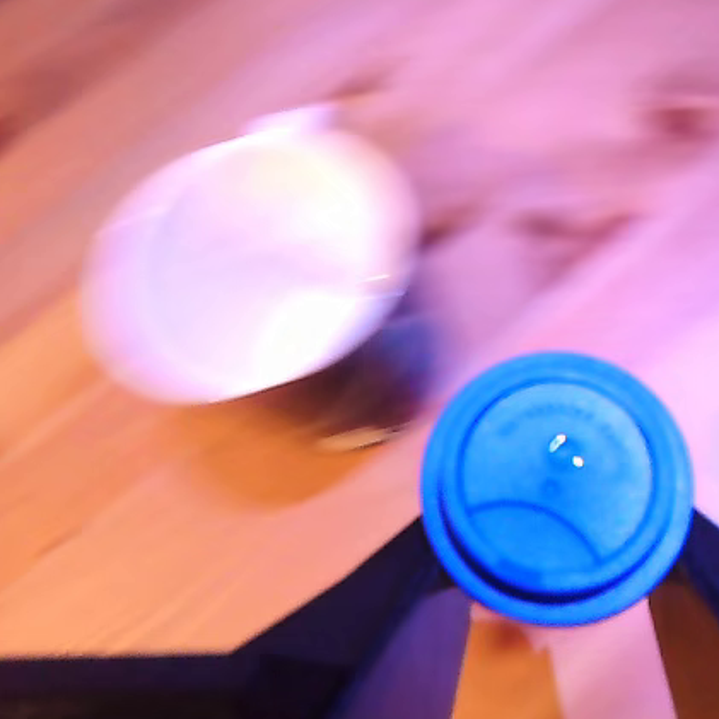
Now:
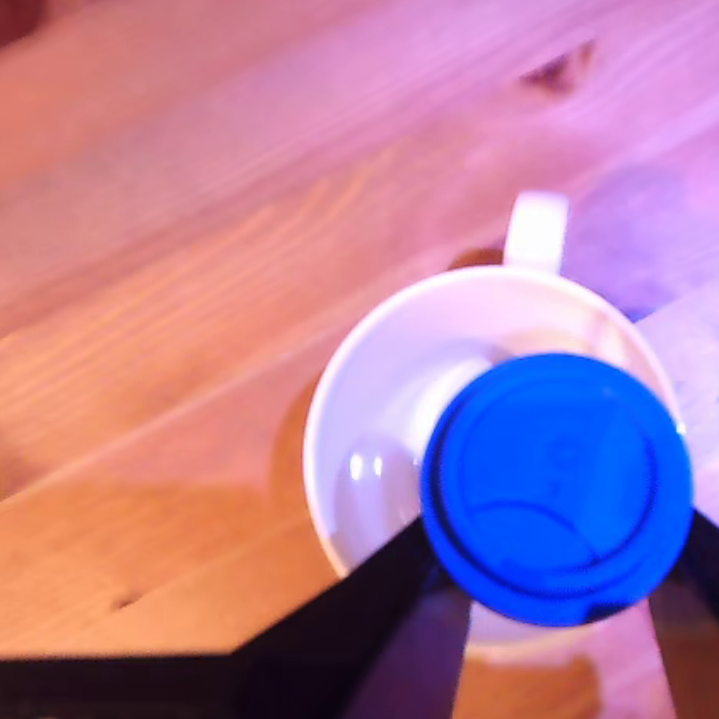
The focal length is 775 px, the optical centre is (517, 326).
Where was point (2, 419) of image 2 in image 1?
out of view
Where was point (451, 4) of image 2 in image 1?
[283, 57]
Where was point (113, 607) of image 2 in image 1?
[39, 551]
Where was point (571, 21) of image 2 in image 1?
[372, 43]
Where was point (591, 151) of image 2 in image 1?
[398, 123]
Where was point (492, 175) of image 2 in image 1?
hidden
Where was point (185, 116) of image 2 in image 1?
[93, 181]
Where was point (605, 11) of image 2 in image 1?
[397, 30]
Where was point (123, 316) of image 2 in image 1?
[48, 328]
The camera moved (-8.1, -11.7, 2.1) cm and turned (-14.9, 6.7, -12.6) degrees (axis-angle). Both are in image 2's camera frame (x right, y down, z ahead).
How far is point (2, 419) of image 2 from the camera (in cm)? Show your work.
Match in image 1: out of view, so can't triangulate
Depth by eye ≈ 24.5 cm
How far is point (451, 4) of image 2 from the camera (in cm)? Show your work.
Match in image 1: (283, 57)
Lens distortion: small
With the camera's turn undone = (283, 57) rotated by (14.9, -6.7, 12.6) degrees = (239, -283)
Disparity in y = -283 - 4 = -287 px
Pixels from centre = -283 - 326 = -609 px
Depth = (focal length · move down - pixels from centre · move ahead) / disparity = (775 · (-11.7) - (-609) · 2.1) / (-287) = (-9067.5 - (-1278.9)) / (-287) = -7788.6 / (-287) = 27.1 cm
